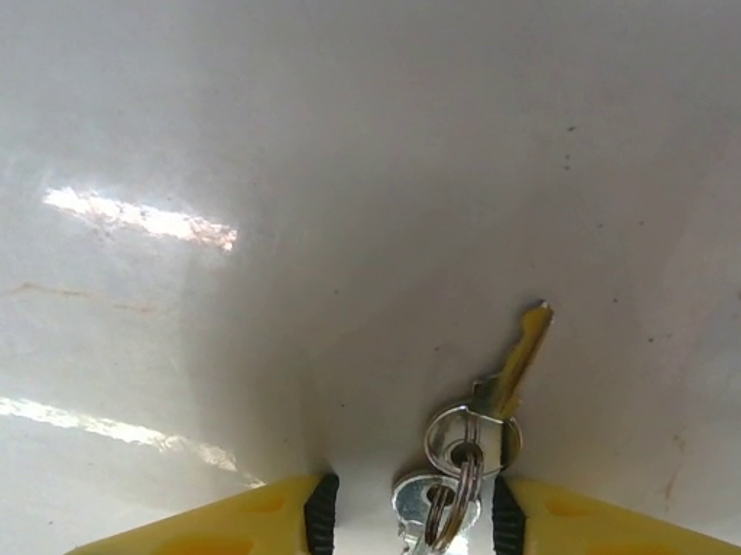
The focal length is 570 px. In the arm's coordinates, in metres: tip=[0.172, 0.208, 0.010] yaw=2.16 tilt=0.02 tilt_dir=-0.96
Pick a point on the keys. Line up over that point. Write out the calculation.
Keys: pixel (451, 468)
Going straight down, the gripper lands at: (415, 503)
Gap right in the image ≈ 0.006 m
Gap up in the image ≈ 0.011 m
Image right, in the arm's axes = (cos(yaw), sin(yaw)) = (cos(2.16), sin(2.16)) = (-0.556, 0.831)
Image up, in the arm's axes = (-sin(yaw), cos(yaw)) = (-0.831, -0.556)
Move = gap right × image right + gap up × image up = 0.006 × (-0.556, 0.831) + 0.011 × (-0.831, -0.556) = (-0.012, -0.001) m
Goal = tip + move = (0.172, 0.208) + (-0.012, -0.001) = (0.160, 0.207) m
Length of the move = √((-0.012)² + (-0.001)²) = 0.012 m
Lined up already (within 0.02 m)? 0.012 < 0.02, so yes
